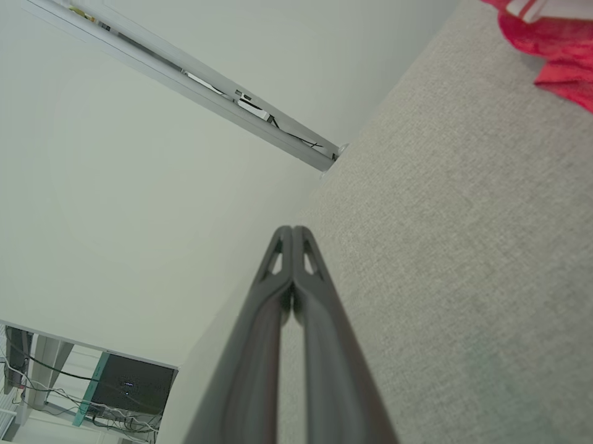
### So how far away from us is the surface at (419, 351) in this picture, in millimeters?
The depth of the surface at (419, 351) is 165mm.

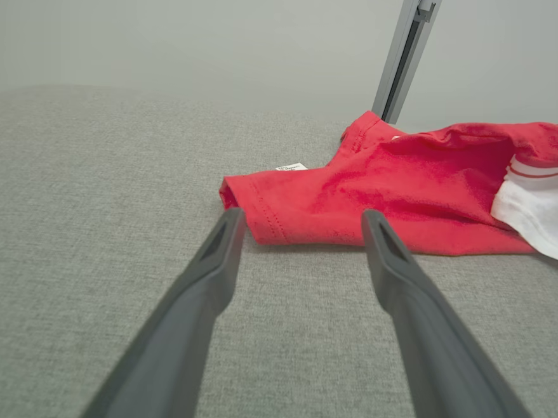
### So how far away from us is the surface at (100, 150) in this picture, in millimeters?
The depth of the surface at (100, 150) is 277mm.

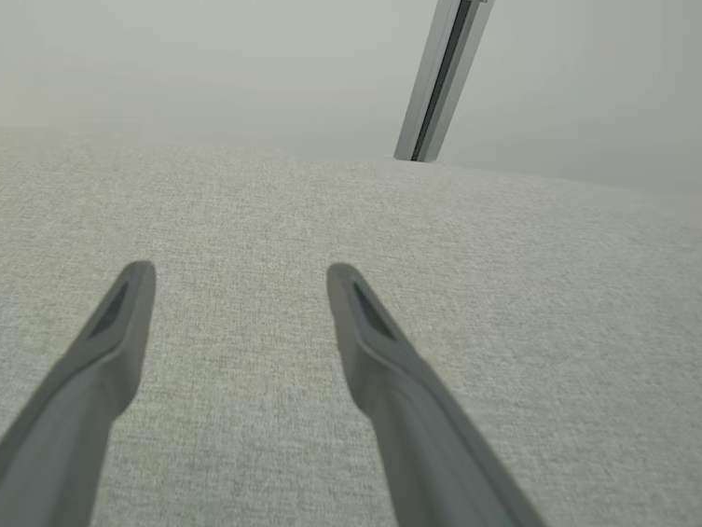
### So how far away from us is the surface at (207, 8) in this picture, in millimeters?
The depth of the surface at (207, 8) is 562mm.

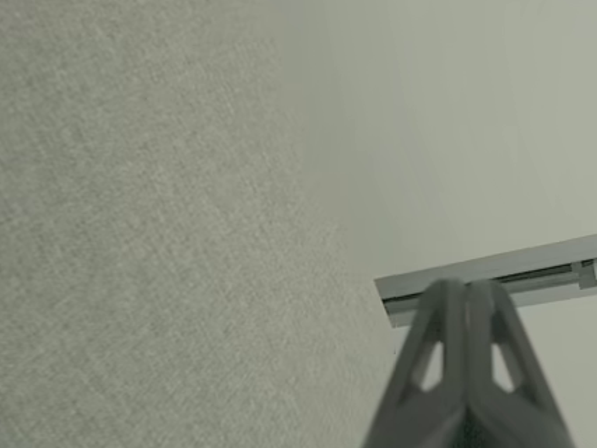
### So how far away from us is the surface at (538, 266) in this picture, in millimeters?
The depth of the surface at (538, 266) is 716mm.

